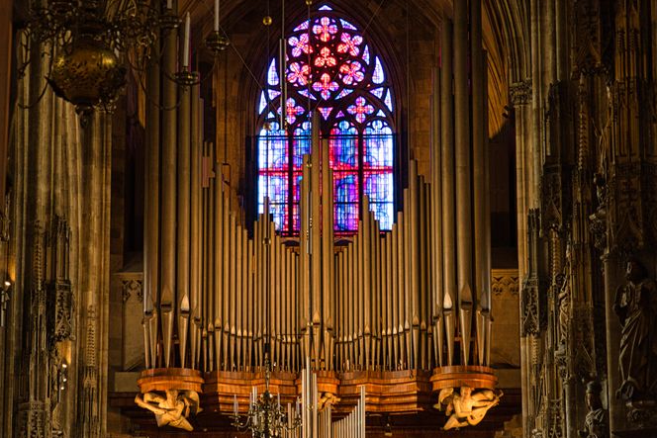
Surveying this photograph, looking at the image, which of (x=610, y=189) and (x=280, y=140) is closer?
(x=610, y=189)

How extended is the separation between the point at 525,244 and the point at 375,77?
9.25 m

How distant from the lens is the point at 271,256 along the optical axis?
30530 millimetres

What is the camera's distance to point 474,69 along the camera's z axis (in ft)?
97.7

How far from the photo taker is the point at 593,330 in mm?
17033

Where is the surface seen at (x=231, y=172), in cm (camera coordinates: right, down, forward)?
(-199, -95, 3477)

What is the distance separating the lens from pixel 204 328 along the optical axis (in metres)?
29.9

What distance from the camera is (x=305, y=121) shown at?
1415 inches

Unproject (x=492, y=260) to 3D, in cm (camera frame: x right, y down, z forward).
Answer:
(300, 76, 3141)

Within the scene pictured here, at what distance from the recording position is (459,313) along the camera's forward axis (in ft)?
96.7

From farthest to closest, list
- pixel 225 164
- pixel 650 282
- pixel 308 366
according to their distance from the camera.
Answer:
1. pixel 225 164
2. pixel 308 366
3. pixel 650 282

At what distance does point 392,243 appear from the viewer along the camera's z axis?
3054 centimetres

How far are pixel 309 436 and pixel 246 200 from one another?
9130 mm

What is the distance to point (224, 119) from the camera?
35.2 metres

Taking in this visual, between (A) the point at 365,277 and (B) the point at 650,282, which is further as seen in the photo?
(A) the point at 365,277

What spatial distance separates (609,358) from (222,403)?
1558 cm

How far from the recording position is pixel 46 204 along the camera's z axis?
78.8 ft

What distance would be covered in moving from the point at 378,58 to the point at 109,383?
9.94 m

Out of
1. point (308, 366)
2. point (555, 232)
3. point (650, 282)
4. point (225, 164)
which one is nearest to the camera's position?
point (650, 282)

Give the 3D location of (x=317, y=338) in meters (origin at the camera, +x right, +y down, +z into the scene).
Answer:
(-0.20, 2.12, 30.22)

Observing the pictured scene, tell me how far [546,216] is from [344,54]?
54.4 feet

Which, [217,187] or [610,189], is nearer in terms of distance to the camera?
[610,189]

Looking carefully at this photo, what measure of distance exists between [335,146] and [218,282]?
6.68 metres
